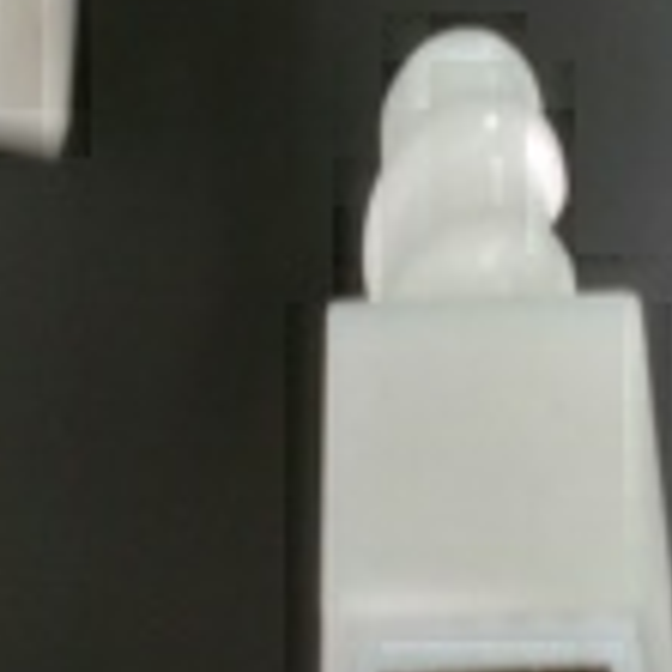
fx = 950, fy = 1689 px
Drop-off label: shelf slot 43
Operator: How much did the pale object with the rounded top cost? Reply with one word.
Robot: Unknown
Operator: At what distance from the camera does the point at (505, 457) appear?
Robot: 8.4 centimetres
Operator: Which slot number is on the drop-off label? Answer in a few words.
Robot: Slot 43
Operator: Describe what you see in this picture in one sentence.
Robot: A pale, boxy object with a glossy, spiral-looking rounded tip stands out against a dark background, with part of another pale object at the top left.
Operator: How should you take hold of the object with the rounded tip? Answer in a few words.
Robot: Grip its flat-sided body gently.
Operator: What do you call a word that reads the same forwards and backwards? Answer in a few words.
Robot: A palindrome
